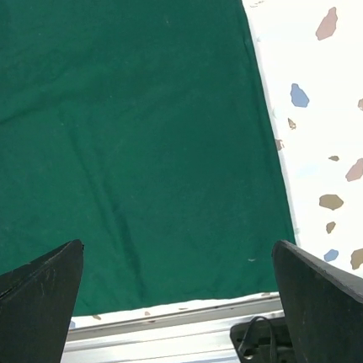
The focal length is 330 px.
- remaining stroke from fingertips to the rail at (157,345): 0.051m
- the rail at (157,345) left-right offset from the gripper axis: left by 0.027m
